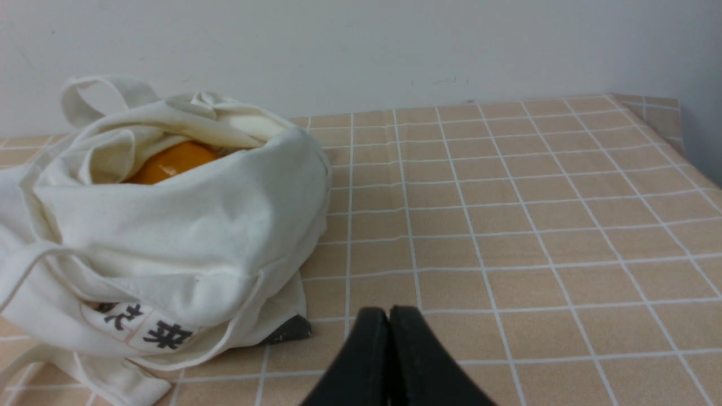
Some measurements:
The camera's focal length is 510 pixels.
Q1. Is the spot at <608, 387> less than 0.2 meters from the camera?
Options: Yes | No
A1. Yes

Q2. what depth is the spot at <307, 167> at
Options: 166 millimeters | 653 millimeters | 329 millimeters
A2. 329 millimeters

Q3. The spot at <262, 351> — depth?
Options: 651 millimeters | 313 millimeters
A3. 313 millimeters

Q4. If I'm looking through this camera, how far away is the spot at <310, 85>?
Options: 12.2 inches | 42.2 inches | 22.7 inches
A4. 22.7 inches

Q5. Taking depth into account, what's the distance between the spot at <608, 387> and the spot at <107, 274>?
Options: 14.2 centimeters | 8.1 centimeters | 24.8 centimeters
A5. 24.8 centimeters

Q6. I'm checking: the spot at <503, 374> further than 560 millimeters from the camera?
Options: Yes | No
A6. No

